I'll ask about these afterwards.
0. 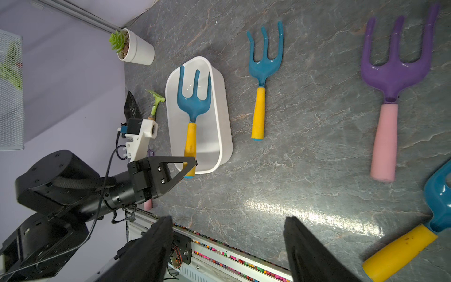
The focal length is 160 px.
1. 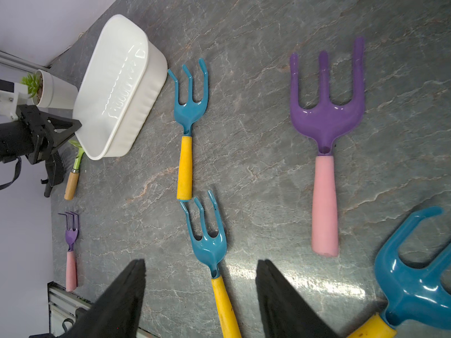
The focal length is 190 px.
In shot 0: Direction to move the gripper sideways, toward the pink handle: right.
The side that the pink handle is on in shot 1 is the right.
